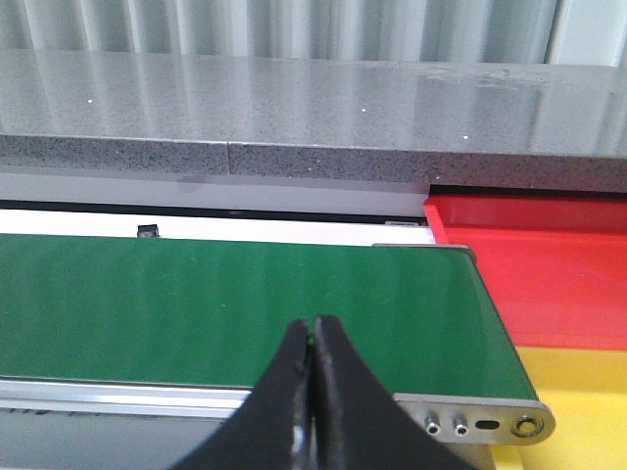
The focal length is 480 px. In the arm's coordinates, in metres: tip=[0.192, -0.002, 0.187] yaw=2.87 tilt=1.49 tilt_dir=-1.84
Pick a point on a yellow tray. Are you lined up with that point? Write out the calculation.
Yellow tray: at (580, 382)
Spot straight below the gripper: below the picture
Error right in the picture ≈ 0.176 m
Error up in the picture ≈ 0.165 m
Picture right, in the arm's axes = (cos(yaw), sin(yaw)) = (cos(2.87), sin(2.87)) = (-0.963, 0.268)
Picture up, in the arm's axes = (-sin(yaw), cos(yaw)) = (-0.268, -0.963)
Move = error right × picture right + error up × picture up = 0.176 × (-0.963, 0.268) + 0.165 × (-0.268, -0.963) = (-0.214, -0.112) m
Target = tip + move = (0.192, -0.002) + (-0.214, -0.112) = (-0.022, -0.114) m
Length of the move = √((-0.214)² + (-0.112)²) = 0.242 m
Lined up (within 0.02 m)? 0.242 ≥ 0.02, so no
